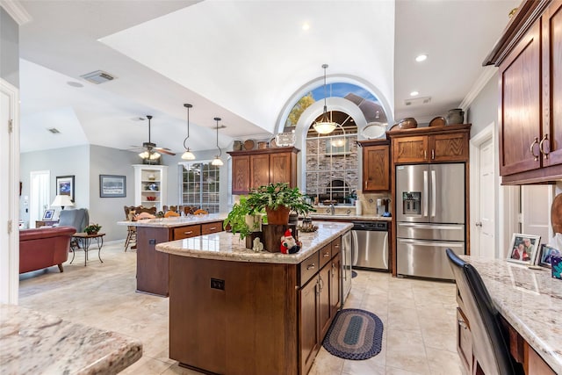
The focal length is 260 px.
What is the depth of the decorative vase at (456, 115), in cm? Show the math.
Edge pixels: (445, 117), (464, 117)
Real size ~ 28.1 cm
Size in pixels = 464 - 445 = 19 px
Distance = focal length * real size / size in pixels = 260 * 28.1 / 19 = 384.5 cm
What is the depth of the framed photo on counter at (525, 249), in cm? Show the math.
Edge pixels: (526, 234), (521, 263)
Real size ~ 20.8 cm
Size in pixels = sqrt((526 - 521)**2 + (263 - 234)**2) = 29 px
Distance = focal length * real size / size in pixels = 260 * 20.8 / 29 = 186.5 cm
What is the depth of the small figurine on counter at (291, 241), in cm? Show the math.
Edge pixels: (289, 228), (289, 254)
Real size ~ 17.4 cm
Size in pixels = 254 - 228 = 26 px
Distance = focal length * real size / size in pixels = 260 * 17.4 / 26 = 174.0 cm
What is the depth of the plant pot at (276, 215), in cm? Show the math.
Edge pixels: (265, 211), (289, 211)
Real size ~ 16.6 cm
Size in pixels = 289 - 265 = 24 px
Distance = focal length * real size / size in pixels = 260 * 16.6 / 24 = 179.8 cm
